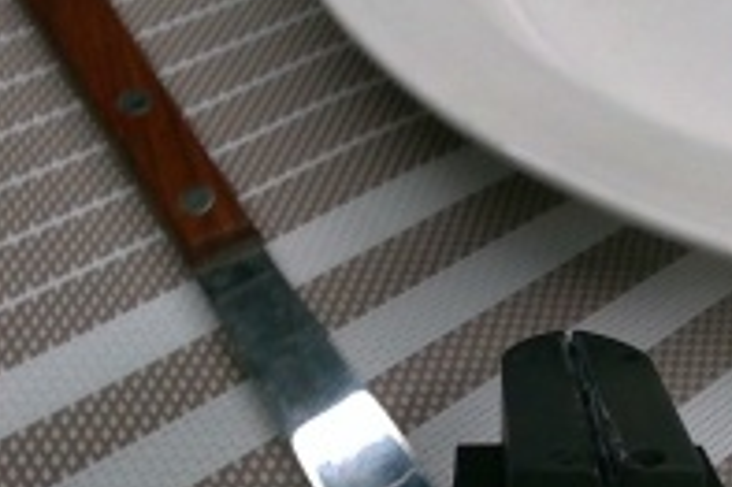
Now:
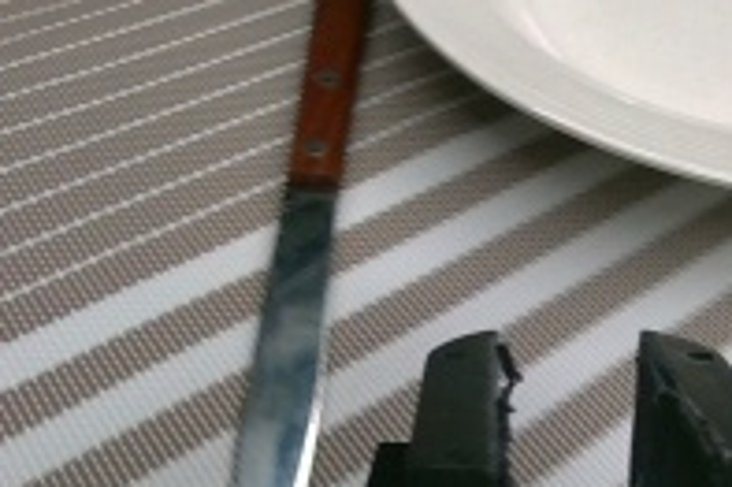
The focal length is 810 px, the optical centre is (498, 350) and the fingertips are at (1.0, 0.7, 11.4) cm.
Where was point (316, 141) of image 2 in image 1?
[193, 189]
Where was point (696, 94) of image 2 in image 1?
out of view
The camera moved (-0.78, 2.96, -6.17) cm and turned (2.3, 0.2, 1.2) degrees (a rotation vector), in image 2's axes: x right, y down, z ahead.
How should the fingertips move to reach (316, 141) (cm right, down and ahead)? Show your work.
In image 1: (193, 189)
Lens distortion: small
With the camera's turn undone = (193, 189) rotated by (-2.3, -0.2, -1.2) degrees = (189, 229)
Shift in x = 189 - 316 = -127 px
Pixels from centre = 189 - 498 = -309 px
Depth = (focal length · move right - pixels from centre · move ahead) / shift = (810 · (-0.78) - (-309) · (-6.17)) / (-127) = (-631.8 - 1906.53) / (-127) = -2538.33 / (-127) = 20.0 cm
Right of the camera = (x - centre x) · depth / focal length = (316 - 498) · 20.0 / 810 = -4.5 cm
Down from the camera = (y - centre y) · depth / focal length = (141 - 350) · 20.0 / 810 = -5.2 cm
Offset = (right, down, depth) - fingertips = (-4.5, -5.2, 20.0) - (1.0, 0.7, 11.4) = (-5.5, -5.9, 8.6) cm
Between the fingers? no
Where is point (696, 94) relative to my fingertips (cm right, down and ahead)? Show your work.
In image 1: out of view, so can't triangulate
Estimated depth ≈ 23.5 cm
Right of the camera = (x - centre x) · depth / focal length = (696 - 498) · 23.5 / 810 = 5.7 cm
Down from the camera = (y - centre y) · depth / focal length = (94 - 350) · 23.5 / 810 = -7.4 cm
Offset = (right, down, depth) - fingertips = (5.7, -7.4, 23.5) - (1.0, 0.7, 11.4) = (4.7, -8.1, 12.1) cm
Between the fingers? no
